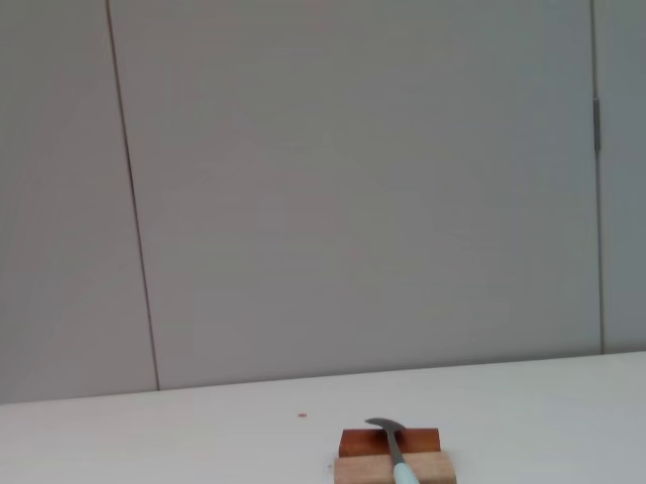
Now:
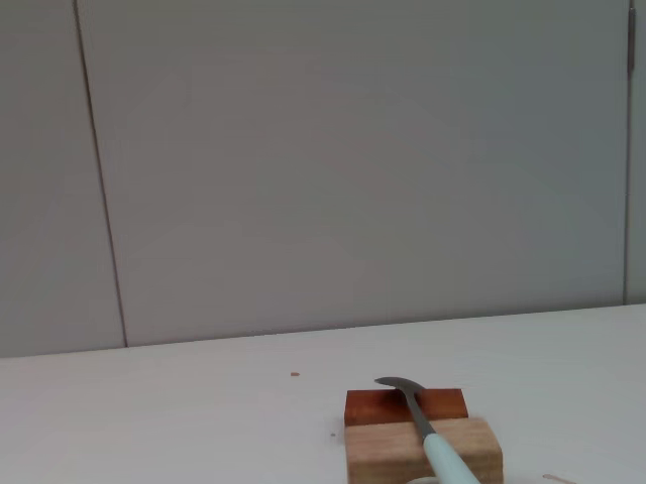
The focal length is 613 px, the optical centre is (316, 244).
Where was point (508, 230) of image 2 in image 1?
[493, 287]
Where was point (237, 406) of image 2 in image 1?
[251, 443]
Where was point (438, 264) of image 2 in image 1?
[432, 317]
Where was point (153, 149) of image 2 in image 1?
[184, 219]
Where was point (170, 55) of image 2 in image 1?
[198, 141]
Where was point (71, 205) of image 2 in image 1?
[113, 267]
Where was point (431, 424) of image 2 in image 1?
[404, 455]
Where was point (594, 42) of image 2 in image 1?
[562, 125]
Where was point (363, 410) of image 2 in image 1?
[355, 445]
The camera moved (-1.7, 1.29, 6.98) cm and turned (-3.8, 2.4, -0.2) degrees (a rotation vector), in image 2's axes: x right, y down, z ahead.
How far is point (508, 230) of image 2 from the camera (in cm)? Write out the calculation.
In image 1: (493, 287)
Lens distortion: small
Without the rotation = (493, 287) rotated by (3.8, -2.4, 0.2) degrees = (465, 247)
Parallax in x = 465 − 508 = -43 px
Pixels from centre = 465 − 316 = 149 px
Depth = (focal length × move right − pixels from centre × move ahead) ÷ parallax = (613 × (-1.7) − 149 × 6.98) ÷ (-43) = (-1042.1 − 1040.02) ÷ (-43) = -2082.12 ÷ (-43) = 48.4 cm
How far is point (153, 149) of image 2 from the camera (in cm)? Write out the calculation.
In image 1: (184, 219)
Lens distortion: small
Without the rotation = (184, 219) rotated by (3.8, -2.4, 0.2) degrees = (156, 177)
Parallax in y = 177 − 149 = 28 px
Pixels from centre = 177 − 244 = -67 px
Depth = (focal length × move down − pixels from centre × move ahead) ÷ parallax = (613 × 1.29 − (-67) × 6.98) ÷ 28 = (790.77 − (-467.66)) ÷ 28 = 1258.43 ÷ 28 = 44.9 cm
